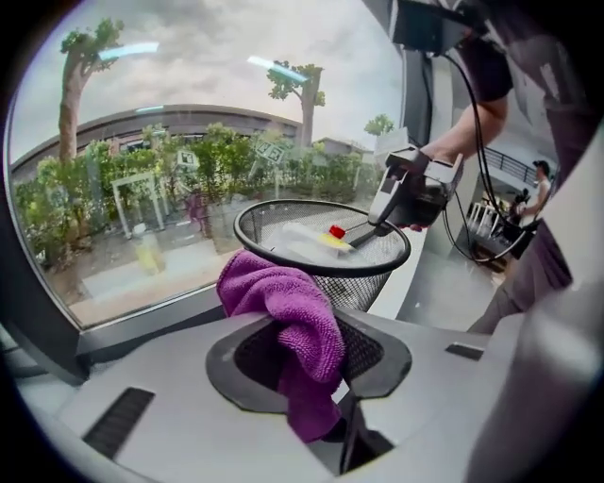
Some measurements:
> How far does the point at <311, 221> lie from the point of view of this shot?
25.4 cm
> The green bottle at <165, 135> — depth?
I don't see a green bottle.
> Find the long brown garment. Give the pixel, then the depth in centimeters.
I can't answer that: there isn't a long brown garment in the photo.
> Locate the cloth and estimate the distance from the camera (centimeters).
<289, 317>, 8.7 cm
